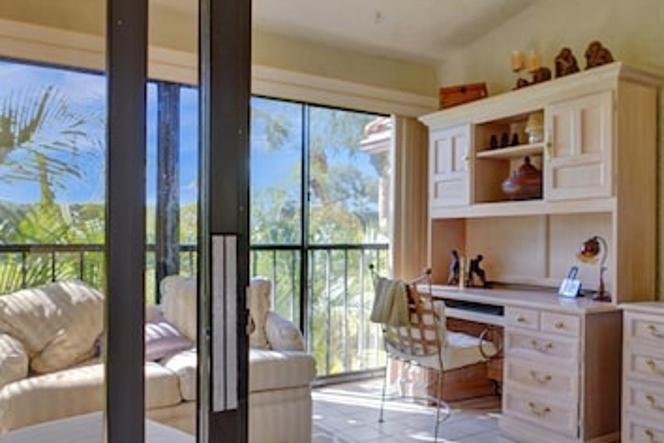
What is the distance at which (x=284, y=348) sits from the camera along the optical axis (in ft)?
10.6

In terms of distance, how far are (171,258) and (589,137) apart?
323 centimetres

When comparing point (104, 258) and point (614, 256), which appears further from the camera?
point (614, 256)

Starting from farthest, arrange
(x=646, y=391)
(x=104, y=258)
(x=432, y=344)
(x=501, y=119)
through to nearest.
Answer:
(x=501, y=119) > (x=432, y=344) > (x=646, y=391) > (x=104, y=258)

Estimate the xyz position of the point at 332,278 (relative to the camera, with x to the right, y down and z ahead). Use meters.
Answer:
(0.00, 0.48, 4.58)

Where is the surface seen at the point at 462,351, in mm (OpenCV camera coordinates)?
(809, 826, 3552)

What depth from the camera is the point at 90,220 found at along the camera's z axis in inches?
27.2

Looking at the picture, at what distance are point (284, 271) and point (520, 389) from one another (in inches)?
73.7

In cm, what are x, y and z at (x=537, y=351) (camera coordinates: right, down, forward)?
(119, 77, 333)

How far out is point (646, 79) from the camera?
3.39 meters

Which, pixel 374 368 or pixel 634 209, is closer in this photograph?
pixel 634 209

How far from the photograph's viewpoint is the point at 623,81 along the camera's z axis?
129 inches

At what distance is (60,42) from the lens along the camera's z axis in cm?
71

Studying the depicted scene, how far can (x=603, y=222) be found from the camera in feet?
12.1

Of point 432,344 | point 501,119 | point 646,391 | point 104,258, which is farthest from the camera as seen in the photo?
point 501,119

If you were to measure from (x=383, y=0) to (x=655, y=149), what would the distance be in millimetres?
1955

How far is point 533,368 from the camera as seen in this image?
3.34 metres

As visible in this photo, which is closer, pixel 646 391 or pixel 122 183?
pixel 122 183

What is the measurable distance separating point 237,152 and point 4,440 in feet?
1.83

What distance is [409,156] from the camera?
4.69 metres

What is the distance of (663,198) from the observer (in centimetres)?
345

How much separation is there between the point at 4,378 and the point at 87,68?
48 centimetres

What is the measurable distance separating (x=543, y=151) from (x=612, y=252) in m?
0.81
